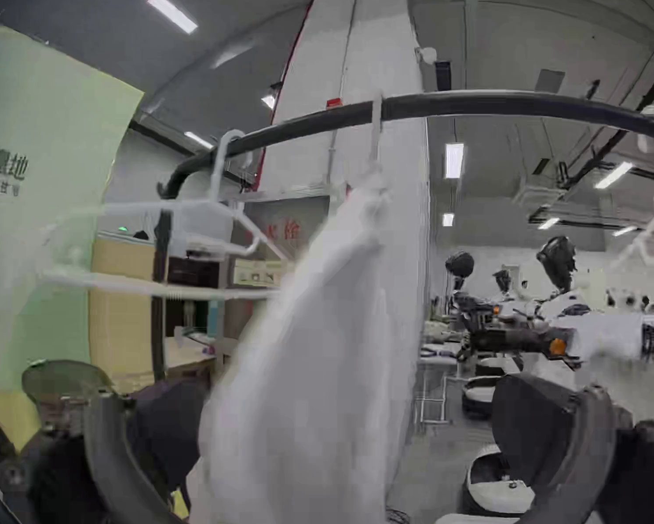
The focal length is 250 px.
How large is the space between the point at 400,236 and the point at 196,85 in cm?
445.8

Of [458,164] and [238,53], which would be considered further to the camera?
[458,164]

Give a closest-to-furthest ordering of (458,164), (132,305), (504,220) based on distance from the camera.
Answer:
(132,305), (458,164), (504,220)

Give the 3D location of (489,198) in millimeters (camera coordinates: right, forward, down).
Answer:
(4252, 5524, -1679)

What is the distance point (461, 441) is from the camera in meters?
1.518

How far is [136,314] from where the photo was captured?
0.972 meters

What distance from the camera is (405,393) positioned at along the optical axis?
1.076 m

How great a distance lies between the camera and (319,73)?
4.897ft

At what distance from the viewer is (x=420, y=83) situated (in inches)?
46.76

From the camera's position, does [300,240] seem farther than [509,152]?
No

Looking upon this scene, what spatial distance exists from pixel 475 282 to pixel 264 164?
5.725 m

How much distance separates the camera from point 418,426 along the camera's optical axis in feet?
6.123

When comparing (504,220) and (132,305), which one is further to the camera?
(504,220)

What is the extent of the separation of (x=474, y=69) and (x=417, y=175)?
3196 mm

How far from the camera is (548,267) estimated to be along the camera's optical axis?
859mm

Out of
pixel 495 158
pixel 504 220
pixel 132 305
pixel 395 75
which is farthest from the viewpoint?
pixel 504 220

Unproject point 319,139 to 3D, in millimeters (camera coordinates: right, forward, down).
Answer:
(-55, 1381, -727)

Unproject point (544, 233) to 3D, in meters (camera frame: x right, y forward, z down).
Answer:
(5.473, 4.689, -0.716)

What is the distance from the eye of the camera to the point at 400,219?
1152 mm

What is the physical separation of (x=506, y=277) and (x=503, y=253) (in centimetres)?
403.8

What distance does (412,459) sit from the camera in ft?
4.639

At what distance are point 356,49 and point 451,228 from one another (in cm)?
531.2

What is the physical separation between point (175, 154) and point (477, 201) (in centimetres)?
724.6
